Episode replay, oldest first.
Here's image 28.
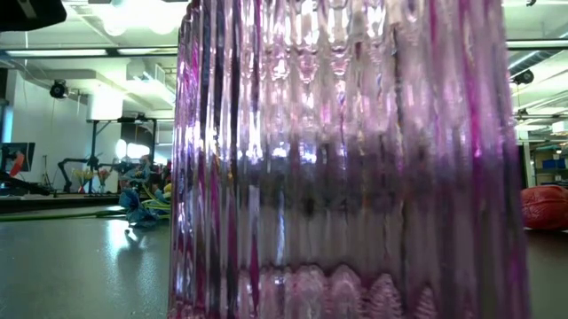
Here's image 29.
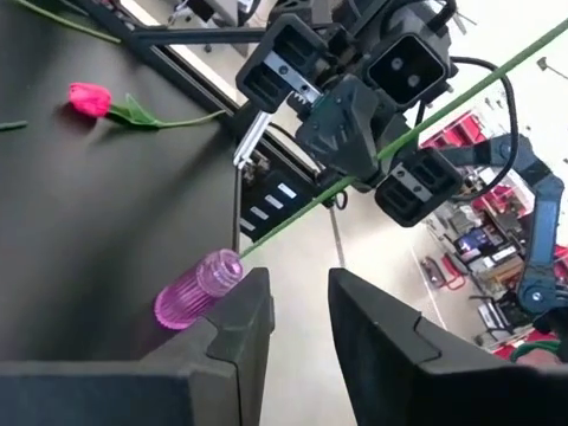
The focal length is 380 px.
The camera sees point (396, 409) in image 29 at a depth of 6.5 cm.
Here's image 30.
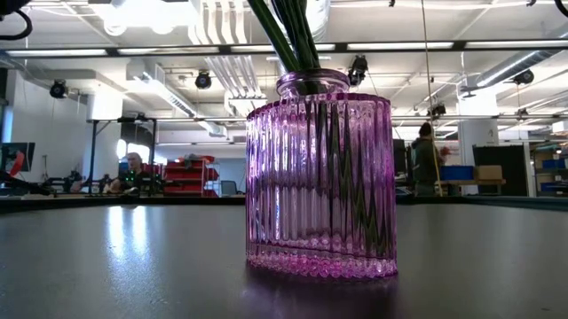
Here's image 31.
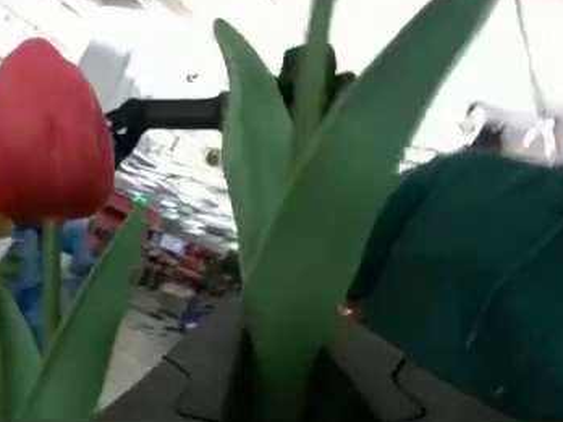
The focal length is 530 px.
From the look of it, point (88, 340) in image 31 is 12.3 cm from the camera.
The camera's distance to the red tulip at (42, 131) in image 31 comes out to 11.9 cm.
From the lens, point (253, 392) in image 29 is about 7.5 cm away.
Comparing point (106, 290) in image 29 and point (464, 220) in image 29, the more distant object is point (464, 220) in image 29.
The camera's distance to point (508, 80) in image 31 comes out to 349.3 cm.
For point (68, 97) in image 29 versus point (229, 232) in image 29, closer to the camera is point (68, 97) in image 29.
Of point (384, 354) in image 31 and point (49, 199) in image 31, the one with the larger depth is point (49, 199) in image 31.
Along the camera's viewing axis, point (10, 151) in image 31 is 11.8 cm out.
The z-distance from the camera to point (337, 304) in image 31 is 8.3 cm.
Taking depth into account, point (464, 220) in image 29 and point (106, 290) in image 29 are 595.3 cm apart.
